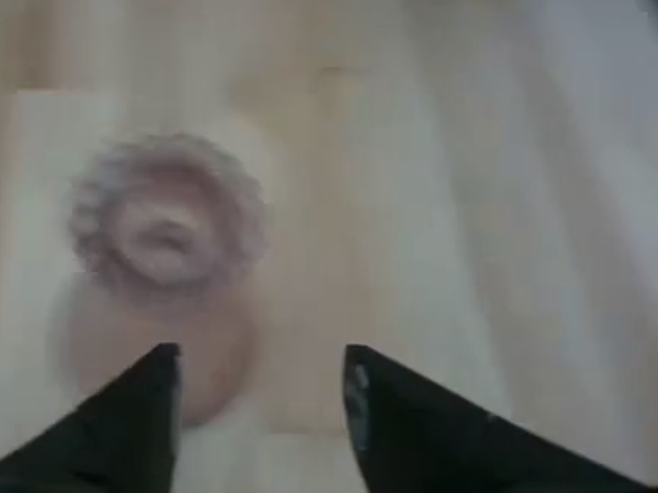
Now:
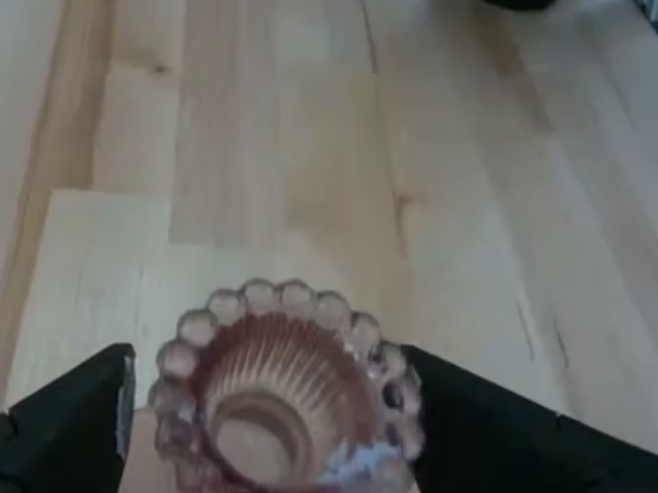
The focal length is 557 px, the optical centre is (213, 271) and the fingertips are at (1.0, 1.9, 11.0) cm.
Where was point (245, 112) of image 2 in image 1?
out of view
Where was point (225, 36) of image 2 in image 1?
out of view
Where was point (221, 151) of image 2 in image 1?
[160, 40]
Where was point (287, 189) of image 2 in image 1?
[221, 72]
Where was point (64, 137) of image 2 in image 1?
[19, 38]
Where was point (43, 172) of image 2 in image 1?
[5, 74]
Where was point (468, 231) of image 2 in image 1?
[392, 100]
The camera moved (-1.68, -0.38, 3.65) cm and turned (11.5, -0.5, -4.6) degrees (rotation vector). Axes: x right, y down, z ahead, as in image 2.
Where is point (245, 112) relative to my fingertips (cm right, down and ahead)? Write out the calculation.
Match in image 1: out of view, so can't triangulate
Depth by eye ~ 24.0 cm
Right of the camera = (x - centre x) * depth / focal length = (245 - 213) * 24.0 / 557 = 1.4 cm
Down from the camera = (y - centre y) * depth / focal length = (112 - 271) * 24.0 / 557 = -6.9 cm
Offset = (right, down, depth) - fingertips = (1.4, -6.9, 24.0) - (1.0, 1.9, 11.0) = (0.4, -8.8, 13.0) cm
Between the fingers? no
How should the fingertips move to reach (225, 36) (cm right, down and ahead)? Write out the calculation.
Match in image 1: out of view, so can't triangulate
Depth by eye ~ 26.7 cm
Right of the camera = (x - centre x) * depth / focal length = (225 - 213) * 26.7 / 557 = 0.6 cm
Down from the camera = (y - centre y) * depth / focal length = (36 - 271) * 26.7 / 557 = -11.3 cm
Offset = (right, down, depth) - fingertips = (0.6, -11.3, 26.7) - (1.0, 1.9, 11.0) = (-0.4, -13.2, 15.7) cm
Between the fingers? no
